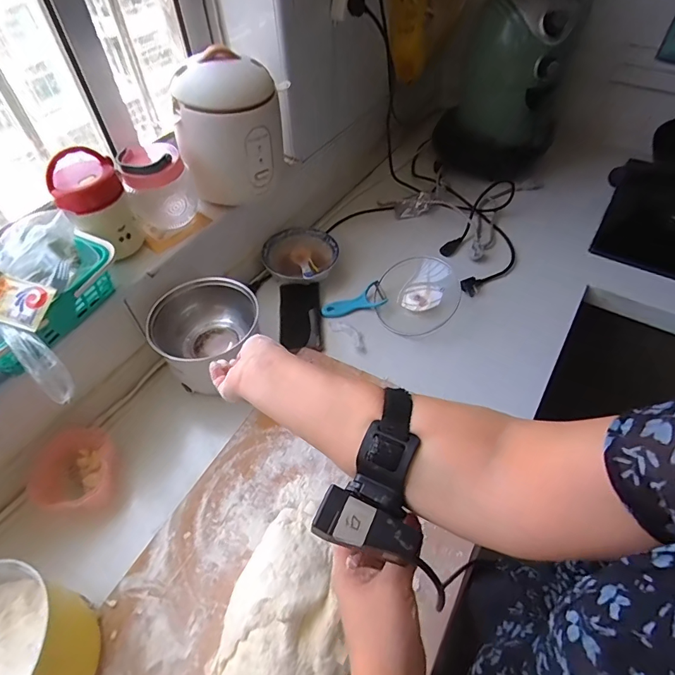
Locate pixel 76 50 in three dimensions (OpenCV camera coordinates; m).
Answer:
(-0.355, -0.391, 0.591)

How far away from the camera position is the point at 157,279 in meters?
0.688

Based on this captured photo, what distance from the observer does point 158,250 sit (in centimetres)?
73.9

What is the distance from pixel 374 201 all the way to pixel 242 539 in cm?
81.1

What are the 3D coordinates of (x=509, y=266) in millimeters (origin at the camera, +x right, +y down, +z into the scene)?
(357, -147, 897)

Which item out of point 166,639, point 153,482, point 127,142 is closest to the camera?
point 166,639

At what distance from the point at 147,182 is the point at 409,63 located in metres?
0.760

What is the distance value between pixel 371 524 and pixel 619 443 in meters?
0.153

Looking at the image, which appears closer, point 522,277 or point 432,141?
point 522,277

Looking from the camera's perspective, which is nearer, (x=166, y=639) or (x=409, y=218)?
(x=166, y=639)

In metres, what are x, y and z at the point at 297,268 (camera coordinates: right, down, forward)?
(-0.077, -0.135, 0.846)

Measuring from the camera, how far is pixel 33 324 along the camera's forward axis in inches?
20.28

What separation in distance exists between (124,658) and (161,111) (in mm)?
867

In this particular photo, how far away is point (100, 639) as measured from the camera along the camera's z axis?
489 millimetres

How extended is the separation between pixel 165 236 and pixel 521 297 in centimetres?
69.3

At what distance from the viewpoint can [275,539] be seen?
1.638ft

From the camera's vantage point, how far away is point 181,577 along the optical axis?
1.750 feet

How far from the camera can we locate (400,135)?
116.6 cm

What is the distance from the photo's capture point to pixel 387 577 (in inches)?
11.60

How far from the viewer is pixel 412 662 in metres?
0.280

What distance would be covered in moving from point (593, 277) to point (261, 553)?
2.698ft

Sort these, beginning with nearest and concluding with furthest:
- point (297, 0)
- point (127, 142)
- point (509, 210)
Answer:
point (127, 142), point (297, 0), point (509, 210)

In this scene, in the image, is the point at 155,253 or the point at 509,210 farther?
the point at 509,210
